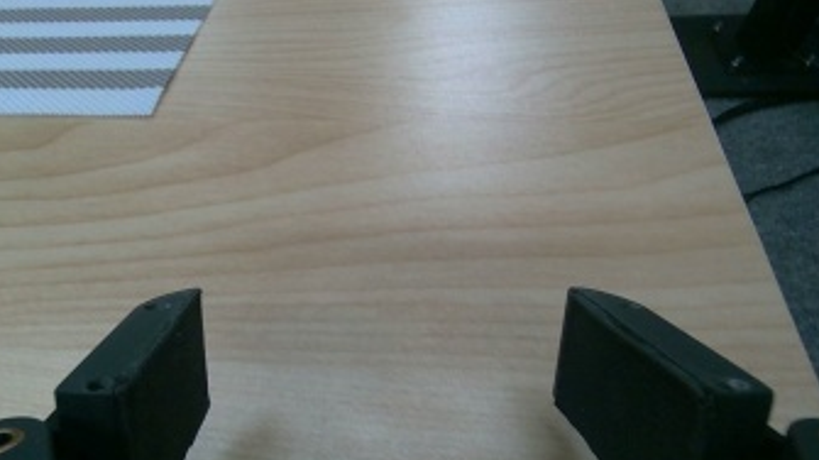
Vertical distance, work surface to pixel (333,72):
0.0cm
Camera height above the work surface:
10.9cm
